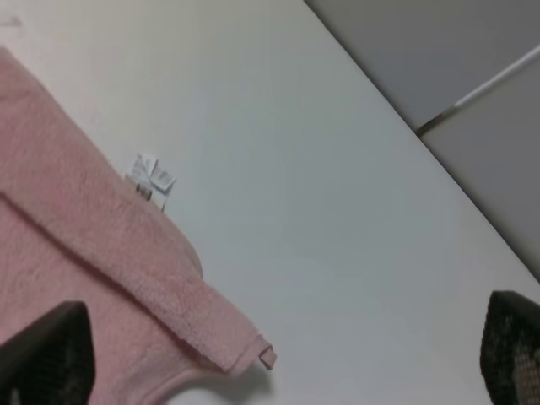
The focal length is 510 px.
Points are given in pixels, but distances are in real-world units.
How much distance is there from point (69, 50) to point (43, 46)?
0.015m

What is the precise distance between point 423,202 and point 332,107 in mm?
101

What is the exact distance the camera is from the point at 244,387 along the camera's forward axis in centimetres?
30.5

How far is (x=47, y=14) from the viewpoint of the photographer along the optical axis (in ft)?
1.045

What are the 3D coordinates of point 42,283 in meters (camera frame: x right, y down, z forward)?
(-0.116, 0.040, 0.263)

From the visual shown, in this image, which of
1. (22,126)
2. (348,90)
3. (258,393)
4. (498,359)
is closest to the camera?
(498,359)

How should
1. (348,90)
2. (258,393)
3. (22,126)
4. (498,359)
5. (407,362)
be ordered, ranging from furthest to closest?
(348,90) → (407,362) → (258,393) → (22,126) → (498,359)

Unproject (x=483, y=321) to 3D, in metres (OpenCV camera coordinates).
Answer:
(0.158, 0.089, 0.389)

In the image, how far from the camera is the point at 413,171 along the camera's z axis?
403 millimetres

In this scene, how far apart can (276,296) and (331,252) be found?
5.2 cm

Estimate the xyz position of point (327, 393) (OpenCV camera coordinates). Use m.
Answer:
(0.035, 0.119, 0.324)

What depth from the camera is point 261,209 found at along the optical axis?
1.114ft

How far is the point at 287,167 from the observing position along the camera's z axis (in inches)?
14.05

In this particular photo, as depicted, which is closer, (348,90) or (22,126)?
(22,126)

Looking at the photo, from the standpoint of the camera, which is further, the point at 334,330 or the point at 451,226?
the point at 451,226

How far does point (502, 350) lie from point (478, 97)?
296mm

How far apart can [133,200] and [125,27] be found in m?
0.130

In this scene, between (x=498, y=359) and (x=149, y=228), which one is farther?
(x=149, y=228)

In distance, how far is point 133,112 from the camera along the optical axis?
1.061ft

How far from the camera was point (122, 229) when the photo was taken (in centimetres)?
26.7

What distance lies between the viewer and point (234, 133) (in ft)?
1.139

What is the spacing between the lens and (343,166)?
0.377 m

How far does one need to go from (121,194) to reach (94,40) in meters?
0.116
